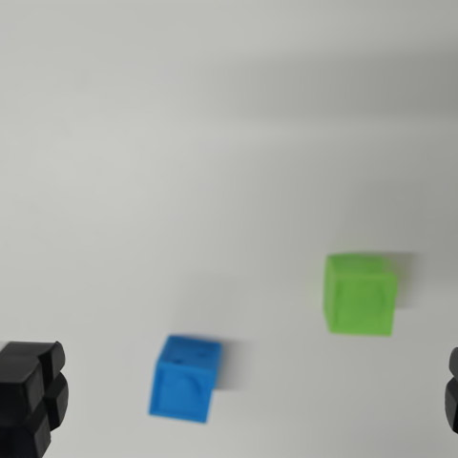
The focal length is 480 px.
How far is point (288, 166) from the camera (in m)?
0.433
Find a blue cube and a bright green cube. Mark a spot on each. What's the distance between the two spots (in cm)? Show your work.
Blue cube: at (188, 363), depth: about 43.9 cm
Bright green cube: at (360, 281), depth: about 41.2 cm
Gap in the image plane: about 16.9 cm
Depth gap = 43.9 - 41.2 = 2.7 cm
Distance = sqrt(gap in the image plane^2 + depth gap^2) = sqrt(16.9^2 + 2.7^2) = 17.1 cm
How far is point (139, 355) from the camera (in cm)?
48.3
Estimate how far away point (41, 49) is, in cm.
41.1
